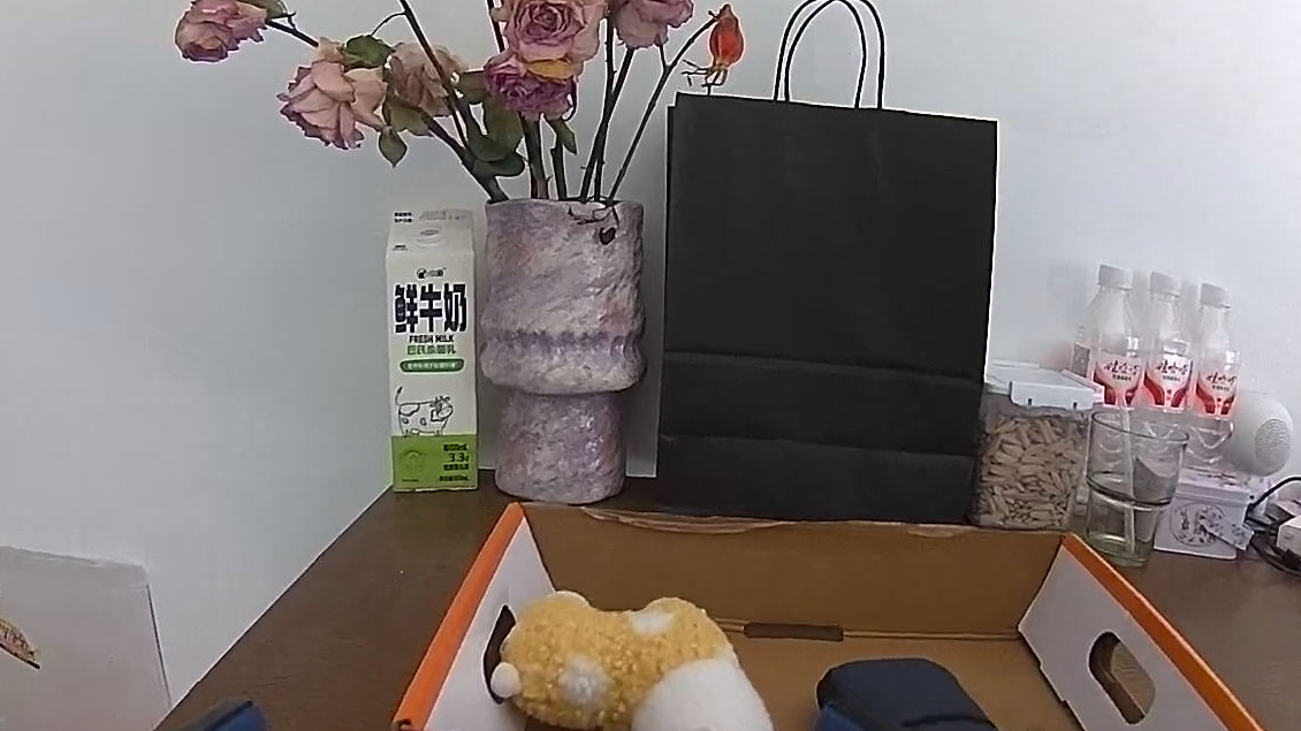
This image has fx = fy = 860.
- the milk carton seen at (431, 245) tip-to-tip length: 23 cm
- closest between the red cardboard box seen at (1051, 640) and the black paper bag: the red cardboard box
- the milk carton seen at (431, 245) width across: 7 cm
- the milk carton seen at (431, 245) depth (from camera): 67 cm
